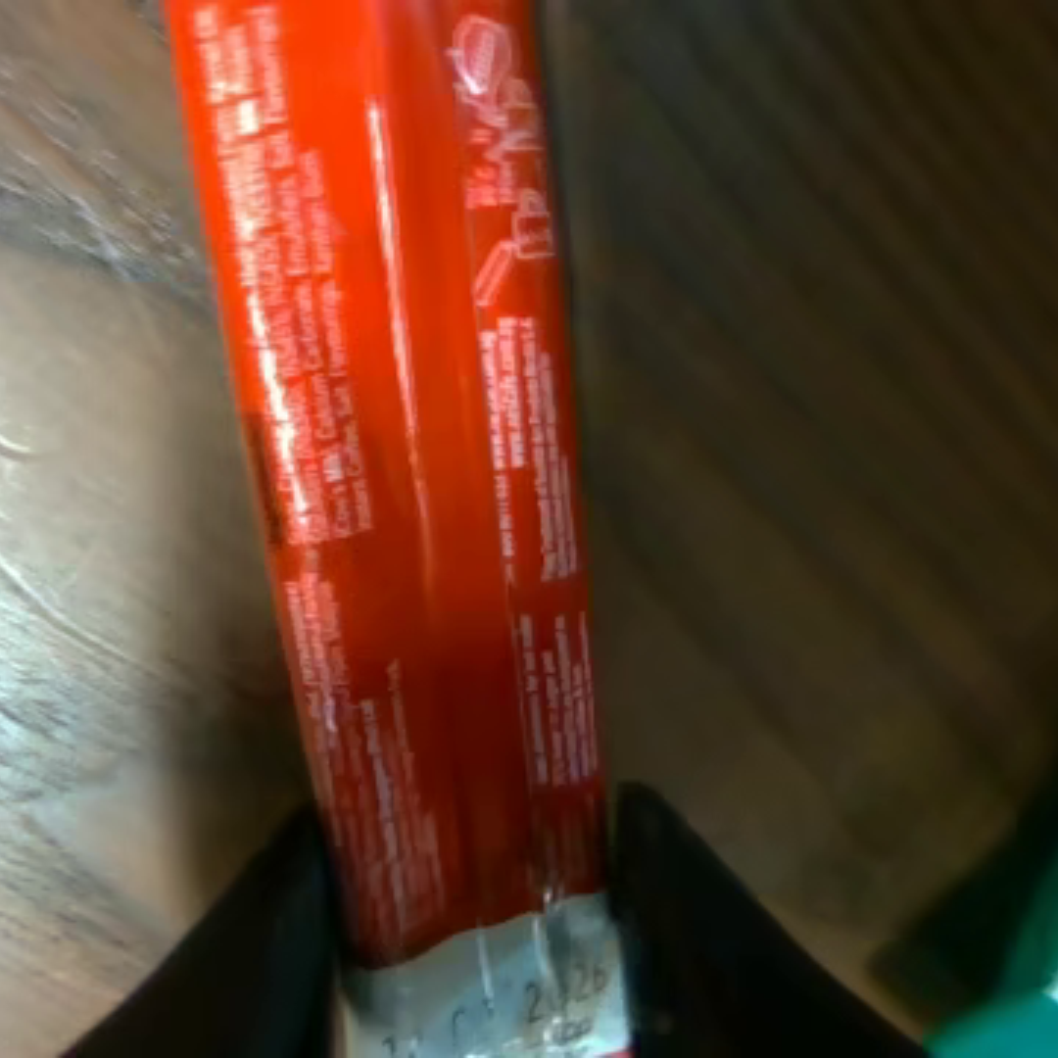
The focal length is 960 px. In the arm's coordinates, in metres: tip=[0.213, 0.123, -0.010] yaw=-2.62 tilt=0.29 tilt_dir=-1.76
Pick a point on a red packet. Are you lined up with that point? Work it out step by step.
Red packet: pixel (365, 101)
Where the gripper would land: (441, 874)
Offset right in the image: about -0.009 m
Offset up in the image: about 0.069 m
Image right, in the arm's axes = (cos(yaw), sin(yaw)) = (cos(-2.62), sin(-2.62)) = (-0.867, -0.498)
Image up, in the arm's axes = (-sin(yaw), cos(yaw)) = (0.498, -0.867)
Move = offset right * image right + offset up * image up = -0.009 * (-0.867, -0.498) + 0.069 * (0.498, -0.867) = (0.042, -0.055) m
Goal = tip + move = (0.213, 0.123) + (0.042, -0.055) = (0.255, 0.068) m
Length of the move = sqrt(0.042^2 + (-0.055)^2) = 0.069 m
Lined up (within 0.02 m)? 0.069 >= 0.02, so no
